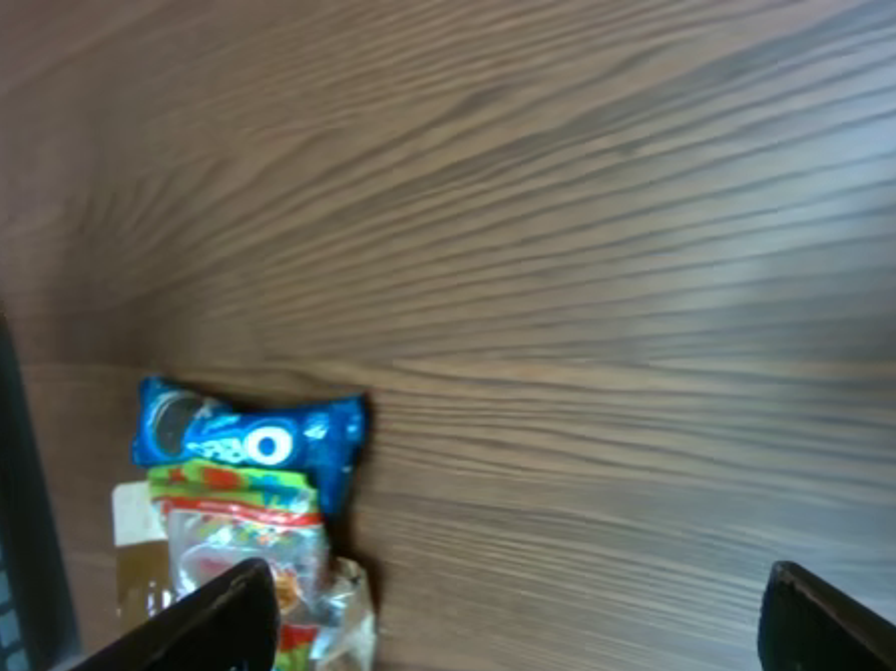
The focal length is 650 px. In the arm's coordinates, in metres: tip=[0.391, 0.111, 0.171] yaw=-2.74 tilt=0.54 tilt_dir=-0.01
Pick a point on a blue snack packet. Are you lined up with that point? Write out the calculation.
Blue snack packet: at (305, 439)
Going straight down, the gripper lands at: (742, 359)
Offset right in the image ≈ -0.208 m
Offset up in the image ≈ -0.062 m
Image right, in the arm's axes = (cos(yaw), sin(yaw)) = (cos(-2.74), sin(-2.74)) = (-0.920, -0.391)
Image up, in the arm's axes = (-sin(yaw), cos(yaw)) = (0.391, -0.920)
Move = offset right · image right + offset up · image up = -0.208 · (-0.920, -0.391) + (-0.062) · (0.391, -0.920) = (0.167, 0.138) m
Target = tip + move = (0.391, 0.111) + (0.167, 0.138) = (0.558, 0.249) m
Length of the move = √(0.167² + 0.138²) = 0.217 m
Lined up (within 0.02 m)? 0.217 ≥ 0.02, so no
